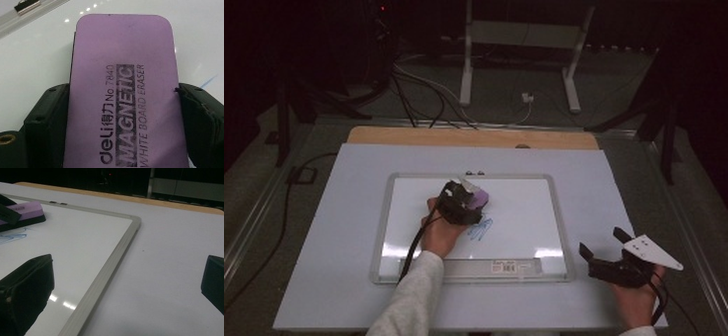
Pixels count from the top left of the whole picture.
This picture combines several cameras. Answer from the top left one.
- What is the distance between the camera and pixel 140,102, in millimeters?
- 87mm
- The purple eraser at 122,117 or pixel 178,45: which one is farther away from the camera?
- pixel 178,45
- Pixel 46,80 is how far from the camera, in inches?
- 5.3in
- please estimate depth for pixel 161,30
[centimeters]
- 10.3cm
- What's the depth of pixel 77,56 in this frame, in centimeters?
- 9.6cm
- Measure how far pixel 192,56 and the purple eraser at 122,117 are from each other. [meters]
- 0.079m
